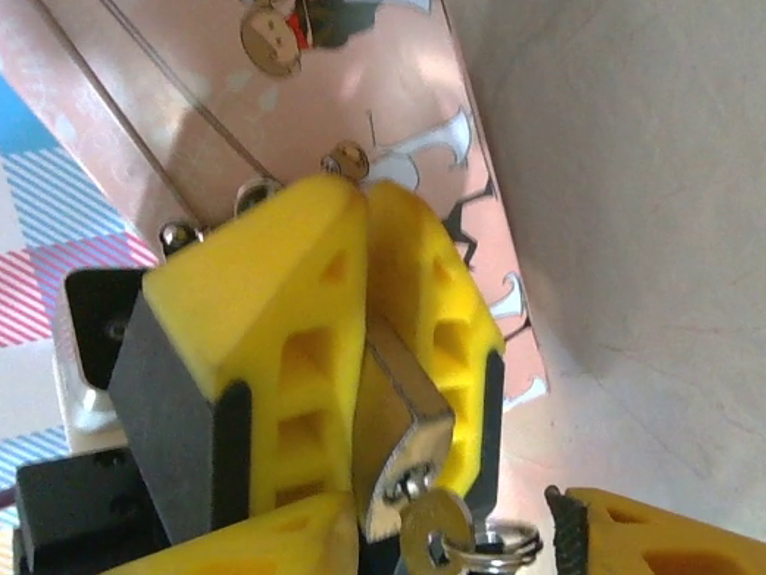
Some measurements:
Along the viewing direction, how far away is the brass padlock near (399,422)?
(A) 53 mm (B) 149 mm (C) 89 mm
(C) 89 mm
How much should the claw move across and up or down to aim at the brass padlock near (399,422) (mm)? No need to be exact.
9 mm to the left, then 17 mm up
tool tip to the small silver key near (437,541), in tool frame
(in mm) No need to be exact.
3 mm to the left, then 8 mm down, then 2 mm forward
